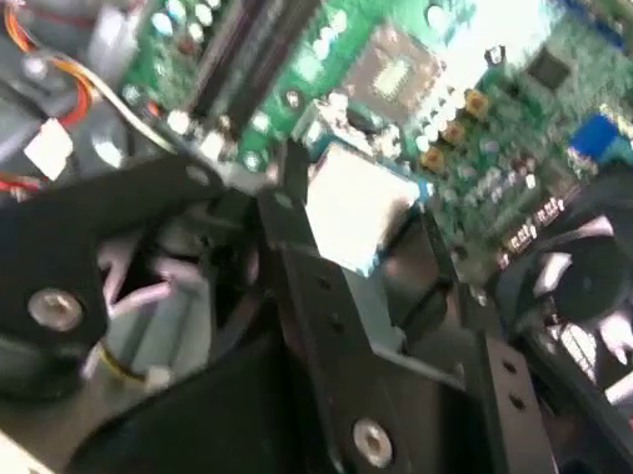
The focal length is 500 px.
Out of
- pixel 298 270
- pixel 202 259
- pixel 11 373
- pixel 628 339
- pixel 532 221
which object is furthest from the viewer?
pixel 532 221

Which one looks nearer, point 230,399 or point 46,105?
point 230,399

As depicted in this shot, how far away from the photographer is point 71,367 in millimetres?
64

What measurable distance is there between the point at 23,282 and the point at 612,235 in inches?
8.78

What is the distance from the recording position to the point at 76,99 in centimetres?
23.6

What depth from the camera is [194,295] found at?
344mm

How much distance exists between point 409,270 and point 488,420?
2.62 inches

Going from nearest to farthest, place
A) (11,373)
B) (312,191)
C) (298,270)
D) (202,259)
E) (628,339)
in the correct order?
(11,373), (298,270), (202,259), (312,191), (628,339)

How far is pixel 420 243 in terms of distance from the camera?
0.15 meters

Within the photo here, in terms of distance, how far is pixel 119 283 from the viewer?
0.10 metres

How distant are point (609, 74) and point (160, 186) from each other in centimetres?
25.2

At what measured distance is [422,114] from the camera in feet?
0.87

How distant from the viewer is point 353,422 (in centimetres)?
6.6

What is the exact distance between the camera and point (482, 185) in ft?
0.95

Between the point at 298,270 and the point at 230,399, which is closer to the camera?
the point at 230,399

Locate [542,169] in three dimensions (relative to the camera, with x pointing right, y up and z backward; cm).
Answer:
(13.0, 3.9, -28.3)

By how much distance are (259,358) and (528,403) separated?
49 millimetres

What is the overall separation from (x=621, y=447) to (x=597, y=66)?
0.726 ft

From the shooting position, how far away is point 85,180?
9.1 centimetres

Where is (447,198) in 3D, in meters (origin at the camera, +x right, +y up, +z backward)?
(0.077, 0.023, -0.291)

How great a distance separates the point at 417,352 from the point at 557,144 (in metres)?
0.21

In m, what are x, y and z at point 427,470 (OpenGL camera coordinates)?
(0.016, -0.034, -0.072)

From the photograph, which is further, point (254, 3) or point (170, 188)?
point (254, 3)
